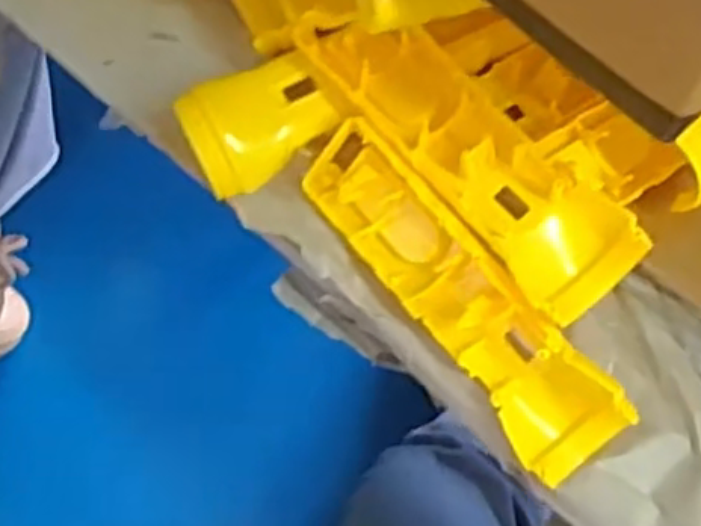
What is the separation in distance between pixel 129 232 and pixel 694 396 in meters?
0.964

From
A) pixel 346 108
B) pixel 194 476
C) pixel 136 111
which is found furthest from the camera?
pixel 194 476

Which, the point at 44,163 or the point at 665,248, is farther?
the point at 44,163

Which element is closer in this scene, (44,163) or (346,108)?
(346,108)

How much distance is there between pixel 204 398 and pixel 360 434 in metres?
0.225

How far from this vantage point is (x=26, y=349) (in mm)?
1216

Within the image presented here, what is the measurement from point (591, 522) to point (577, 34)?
0.195 meters

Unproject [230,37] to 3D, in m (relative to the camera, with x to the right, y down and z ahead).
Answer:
(-0.058, -0.110, 0.475)

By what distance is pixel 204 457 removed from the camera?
135.1 cm

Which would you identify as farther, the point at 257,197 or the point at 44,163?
the point at 44,163

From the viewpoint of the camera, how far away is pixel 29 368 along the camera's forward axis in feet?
4.015

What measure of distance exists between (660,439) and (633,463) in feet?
0.049

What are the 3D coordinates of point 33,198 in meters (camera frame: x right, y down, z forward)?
(-0.373, -0.076, 1.165)

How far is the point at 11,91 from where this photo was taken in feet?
3.139

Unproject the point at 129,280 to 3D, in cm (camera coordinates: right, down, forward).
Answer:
(-28.6, 2.2, 127.0)

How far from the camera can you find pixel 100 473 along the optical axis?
129.8cm

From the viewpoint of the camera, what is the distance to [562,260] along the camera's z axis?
1.236ft

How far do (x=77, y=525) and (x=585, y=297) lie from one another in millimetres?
1074

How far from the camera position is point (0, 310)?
1130 mm

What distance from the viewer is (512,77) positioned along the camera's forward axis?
1.406 feet

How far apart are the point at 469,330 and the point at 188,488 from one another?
1.032 m

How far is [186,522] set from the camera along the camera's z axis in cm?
134.3

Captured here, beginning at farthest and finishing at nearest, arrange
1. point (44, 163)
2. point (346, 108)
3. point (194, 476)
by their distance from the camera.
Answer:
point (194, 476) > point (44, 163) > point (346, 108)
